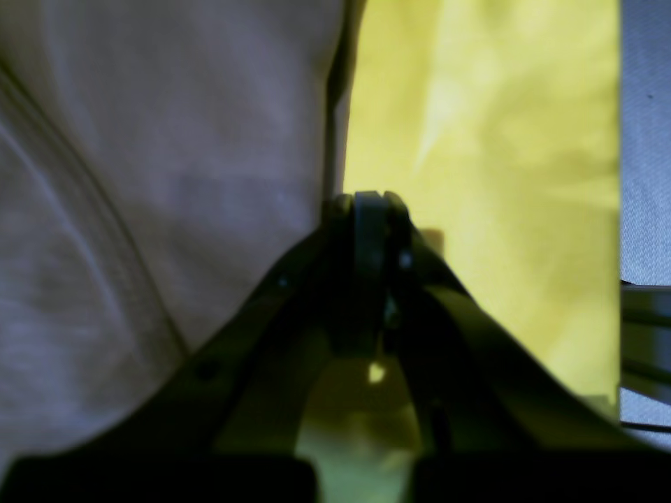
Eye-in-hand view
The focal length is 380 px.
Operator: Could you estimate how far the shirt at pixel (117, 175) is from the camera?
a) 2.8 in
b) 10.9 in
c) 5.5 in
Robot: c)
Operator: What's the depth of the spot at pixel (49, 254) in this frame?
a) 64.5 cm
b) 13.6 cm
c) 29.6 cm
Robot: b)
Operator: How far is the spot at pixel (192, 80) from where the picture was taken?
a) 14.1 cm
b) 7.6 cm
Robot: a)
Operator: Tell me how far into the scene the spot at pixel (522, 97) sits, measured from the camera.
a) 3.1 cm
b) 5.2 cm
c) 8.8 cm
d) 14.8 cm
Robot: d)
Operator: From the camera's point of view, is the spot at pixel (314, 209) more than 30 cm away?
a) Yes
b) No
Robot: b)
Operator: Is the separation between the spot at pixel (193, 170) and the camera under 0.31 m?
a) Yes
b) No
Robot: a)
